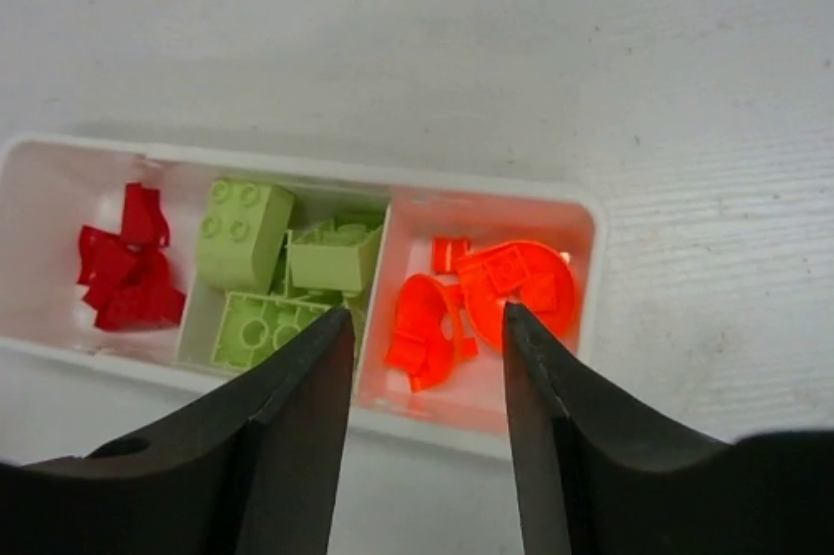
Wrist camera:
(1) In which lateral direction, left or right, does the long white plastic tray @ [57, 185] sit relative to the gripper?
Solution: The long white plastic tray? left.
(2) Question for the scene: gripper goes 0.33 m ahead in its facing direction — is the long white plastic tray still beyond it?
Solution: no
